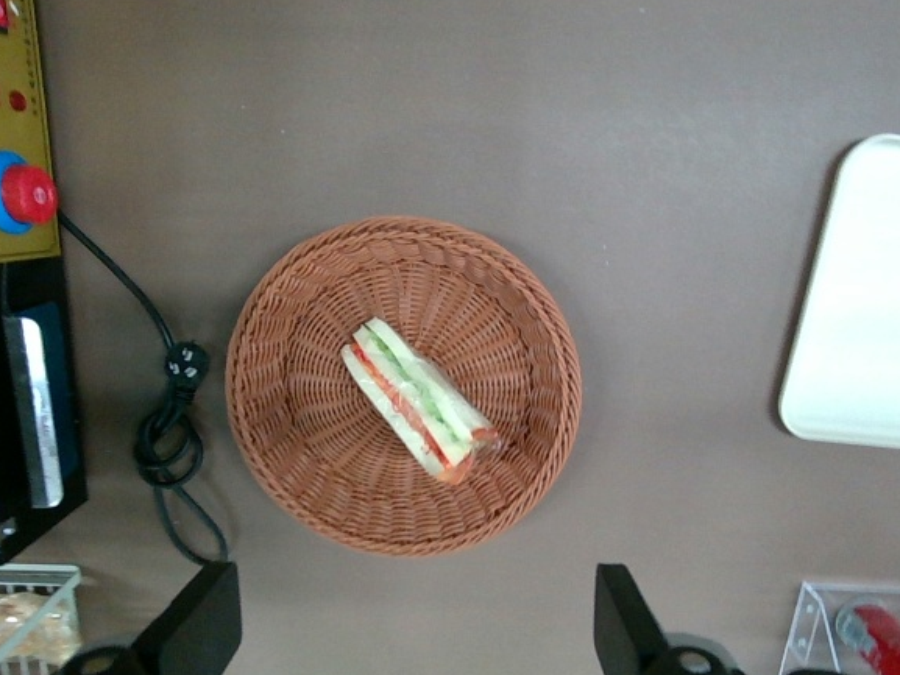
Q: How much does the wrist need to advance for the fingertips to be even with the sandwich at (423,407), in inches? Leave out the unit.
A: 11.4
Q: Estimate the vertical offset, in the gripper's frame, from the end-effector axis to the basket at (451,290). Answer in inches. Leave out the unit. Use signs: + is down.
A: -2.6
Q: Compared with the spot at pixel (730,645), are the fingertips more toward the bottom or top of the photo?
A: top
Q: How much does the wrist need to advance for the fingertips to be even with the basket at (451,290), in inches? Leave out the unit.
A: 14.5
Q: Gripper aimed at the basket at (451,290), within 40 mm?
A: no
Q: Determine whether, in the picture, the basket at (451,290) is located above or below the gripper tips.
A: above
